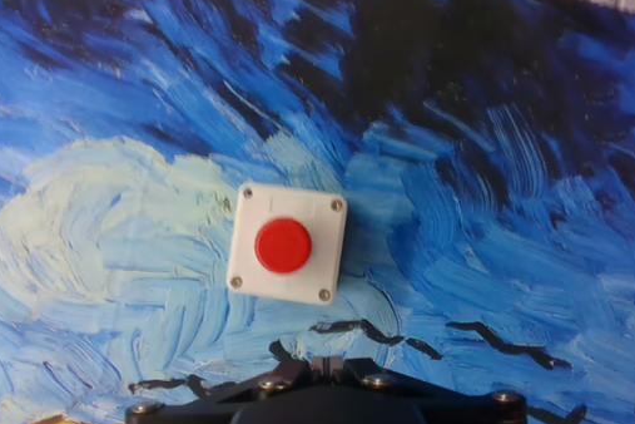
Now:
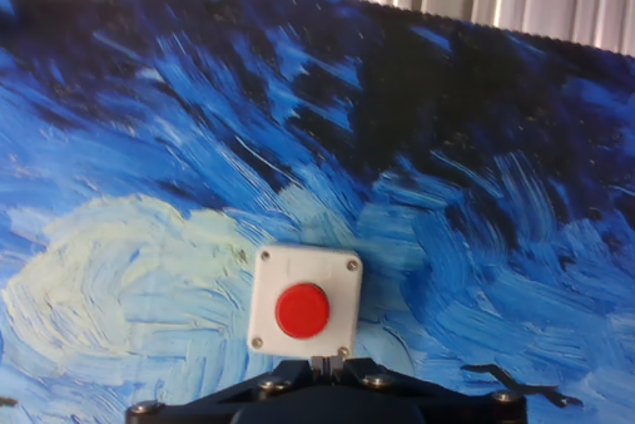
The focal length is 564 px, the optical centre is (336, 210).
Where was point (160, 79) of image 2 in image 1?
[149, 20]
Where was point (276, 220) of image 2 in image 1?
[262, 168]
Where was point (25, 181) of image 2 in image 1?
[6, 120]
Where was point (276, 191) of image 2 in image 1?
[263, 138]
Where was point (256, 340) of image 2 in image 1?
[235, 279]
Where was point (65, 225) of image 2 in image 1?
[46, 166]
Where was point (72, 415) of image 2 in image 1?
[44, 362]
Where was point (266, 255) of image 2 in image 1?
[248, 192]
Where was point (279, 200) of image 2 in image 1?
[266, 147]
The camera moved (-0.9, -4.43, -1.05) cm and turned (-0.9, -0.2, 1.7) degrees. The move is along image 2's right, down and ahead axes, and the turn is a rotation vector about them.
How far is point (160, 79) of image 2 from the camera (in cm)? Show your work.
Match in image 1: (149, 20)
Lens distortion: small
Corrected for the turn = (149, 20) rotated by (0.9, 0.2, -1.7) degrees = (144, 16)
Parallax in y = 16 − 79 = -63 px
Pixels from centre = 16 − 210 = -194 px
Depth = (focal length × move down − pixels from centre × move ahead) / parallax = (564 × (-4.43) − (-194) × (-1.05)) / (-63) = (-2498.52 − 203.7) / (-63) = -2702.22 / (-63) = 42.9 cm
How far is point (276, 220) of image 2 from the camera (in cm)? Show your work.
Match in image 1: (262, 168)
Lens distortion: small
Corrected for the turn = (262, 168) rotated by (0.9, 0.2, -1.7) degrees = (263, 161)
Parallax in y = 161 − 220 = -59 px
Pixels from centre = 161 − 210 = -49 px
Depth = (focal length × move down − pixels from centre × move ahead) / parallax = (564 × (-4.43) − (-49) × (-1.05)) / (-59) = (-2498.52 − 51.45) / (-59) = -2549.97 / (-59) = 43.2 cm
